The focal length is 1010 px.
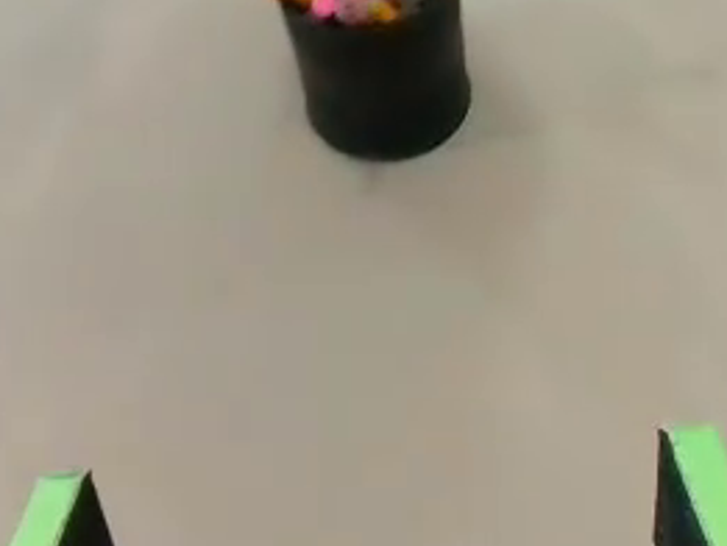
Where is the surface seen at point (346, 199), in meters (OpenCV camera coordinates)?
(-0.008, -0.034, 0.471)

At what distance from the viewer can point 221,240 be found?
0.47 metres

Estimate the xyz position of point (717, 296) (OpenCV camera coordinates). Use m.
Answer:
(0.155, 0.012, 0.426)

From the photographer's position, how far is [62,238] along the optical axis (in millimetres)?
482

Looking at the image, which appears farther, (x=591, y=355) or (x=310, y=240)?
(x=310, y=240)

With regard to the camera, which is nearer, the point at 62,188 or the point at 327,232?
the point at 327,232

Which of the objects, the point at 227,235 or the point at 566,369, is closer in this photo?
the point at 566,369

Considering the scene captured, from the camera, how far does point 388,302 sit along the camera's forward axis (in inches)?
17.56

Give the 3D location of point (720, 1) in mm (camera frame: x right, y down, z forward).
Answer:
(188, -141, 496)

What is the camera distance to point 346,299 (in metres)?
0.45

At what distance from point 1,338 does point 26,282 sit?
31 mm

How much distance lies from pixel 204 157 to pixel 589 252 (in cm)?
19.2

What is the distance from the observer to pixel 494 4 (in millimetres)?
512

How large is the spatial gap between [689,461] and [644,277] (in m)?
0.31

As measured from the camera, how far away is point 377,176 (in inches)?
18.68

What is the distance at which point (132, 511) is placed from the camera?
41.8 cm

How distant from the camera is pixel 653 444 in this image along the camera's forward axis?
402mm

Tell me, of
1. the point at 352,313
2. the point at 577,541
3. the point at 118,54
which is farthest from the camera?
the point at 118,54

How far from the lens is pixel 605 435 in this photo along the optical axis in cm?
40.7

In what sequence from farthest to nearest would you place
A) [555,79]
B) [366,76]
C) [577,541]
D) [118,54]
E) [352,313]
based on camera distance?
[118,54] > [555,79] > [352,313] > [366,76] > [577,541]

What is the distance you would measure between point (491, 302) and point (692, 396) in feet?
0.32

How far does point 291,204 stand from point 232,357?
0.08 m

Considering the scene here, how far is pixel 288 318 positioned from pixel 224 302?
0.03 m
